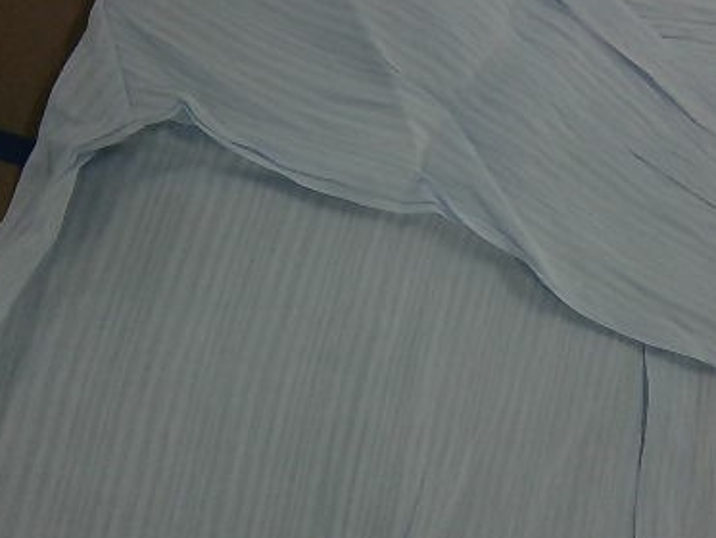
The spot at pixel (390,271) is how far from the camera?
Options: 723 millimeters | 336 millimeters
336 millimeters

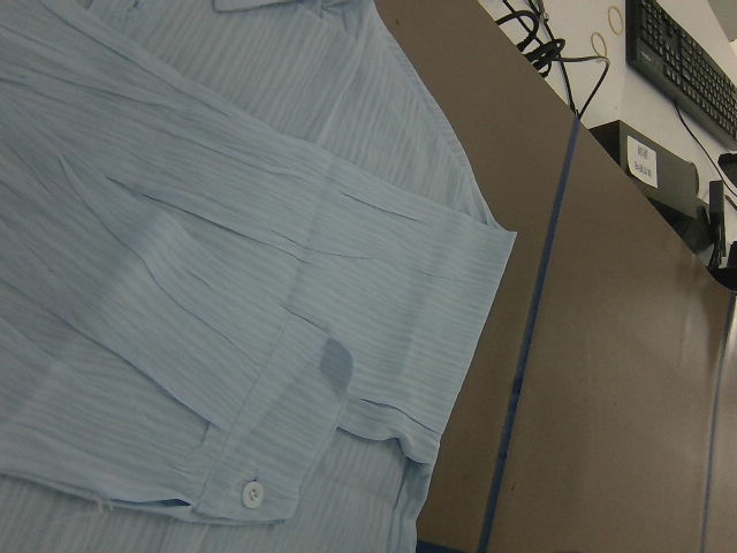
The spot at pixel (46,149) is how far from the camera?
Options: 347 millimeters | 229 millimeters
229 millimeters

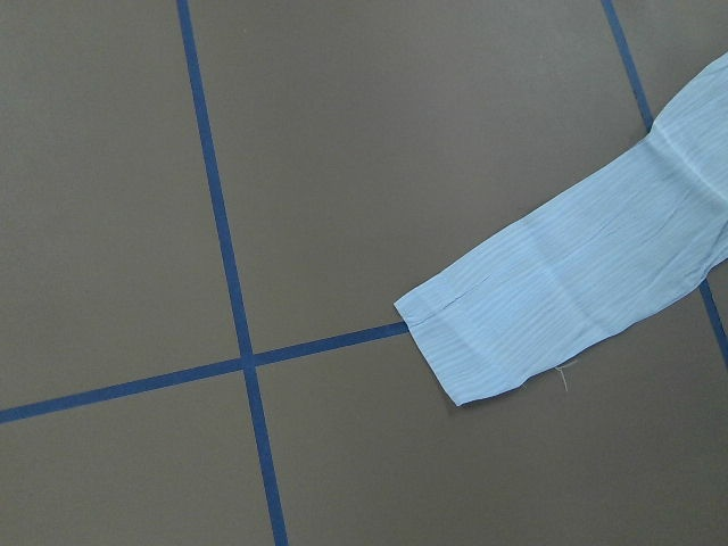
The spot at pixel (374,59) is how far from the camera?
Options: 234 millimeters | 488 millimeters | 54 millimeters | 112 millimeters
488 millimeters

